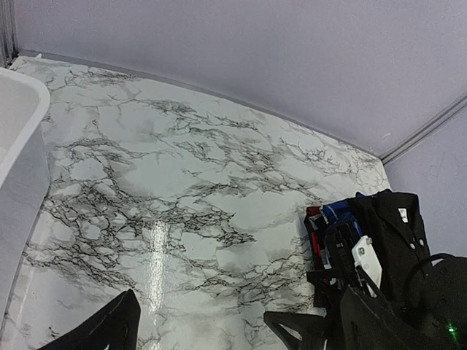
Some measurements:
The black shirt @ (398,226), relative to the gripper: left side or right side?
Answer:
right
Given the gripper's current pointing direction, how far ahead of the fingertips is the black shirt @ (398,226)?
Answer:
about 21.8 centimetres
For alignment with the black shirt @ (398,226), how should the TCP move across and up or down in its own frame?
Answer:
right by 26.2 centimetres, down by 12.6 centimetres
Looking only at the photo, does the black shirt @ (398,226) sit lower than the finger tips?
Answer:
no
